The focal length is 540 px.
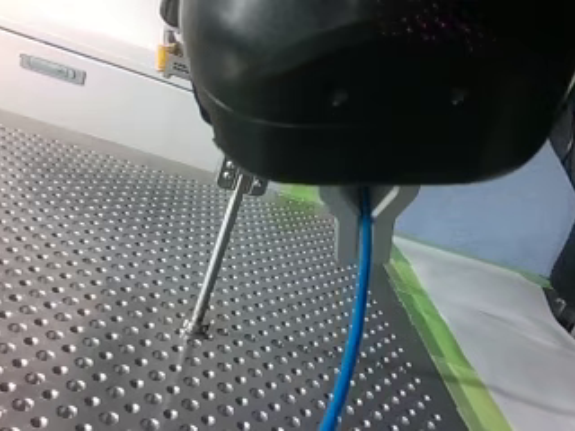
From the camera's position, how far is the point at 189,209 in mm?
585

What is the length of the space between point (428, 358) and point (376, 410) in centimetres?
11.2

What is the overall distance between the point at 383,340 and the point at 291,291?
0.09 metres

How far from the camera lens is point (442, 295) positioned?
60.4cm

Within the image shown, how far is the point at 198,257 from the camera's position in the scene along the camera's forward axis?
481 mm

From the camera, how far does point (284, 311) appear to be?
442 millimetres

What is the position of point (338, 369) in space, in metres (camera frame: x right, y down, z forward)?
(0.037, 0.110, 0.386)

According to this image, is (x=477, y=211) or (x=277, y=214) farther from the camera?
(x=477, y=211)

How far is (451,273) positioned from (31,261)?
1.616 ft

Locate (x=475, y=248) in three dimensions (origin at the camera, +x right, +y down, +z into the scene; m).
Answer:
(0.332, 0.059, 0.947)

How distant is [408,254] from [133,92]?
0.70m

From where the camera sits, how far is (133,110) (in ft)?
3.73

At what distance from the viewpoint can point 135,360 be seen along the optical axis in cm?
32.5

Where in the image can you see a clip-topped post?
(218,259)

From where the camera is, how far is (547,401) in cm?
46.3

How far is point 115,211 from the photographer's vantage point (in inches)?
20.36

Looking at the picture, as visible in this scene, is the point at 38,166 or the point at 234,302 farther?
the point at 38,166

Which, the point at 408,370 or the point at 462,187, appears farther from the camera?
the point at 462,187
